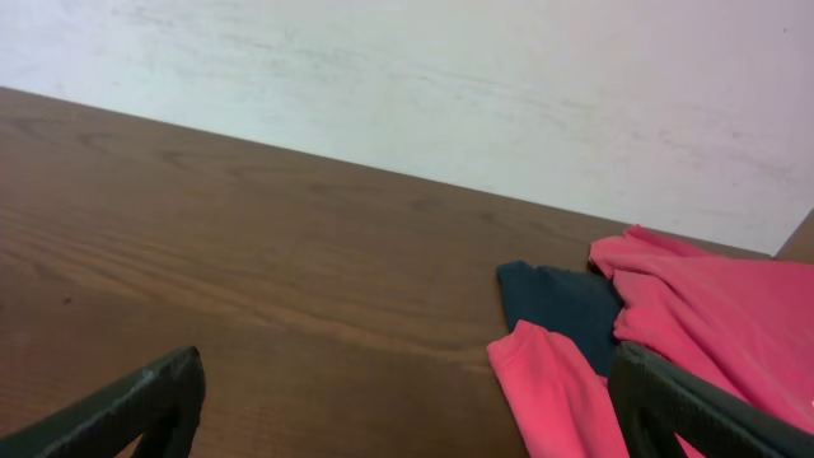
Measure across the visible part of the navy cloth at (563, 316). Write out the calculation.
Physical size ≈ 9.8 cm
Edges: (502, 306), (612, 325)
Size in pixels = √((612 - 502)² + (325 - 306)²) = 112 px
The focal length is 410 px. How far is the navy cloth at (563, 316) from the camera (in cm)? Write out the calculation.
Distance = focal length · physical size / size in pixels = 410 · 9.8 / 112 = 35.9 cm
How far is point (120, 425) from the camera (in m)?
0.069
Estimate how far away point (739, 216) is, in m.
0.610
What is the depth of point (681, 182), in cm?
59.5
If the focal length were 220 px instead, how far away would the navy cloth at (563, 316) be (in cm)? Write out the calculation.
Distance = focal length · physical size / size in pixels = 220 · 9.8 / 112 = 19.2 cm
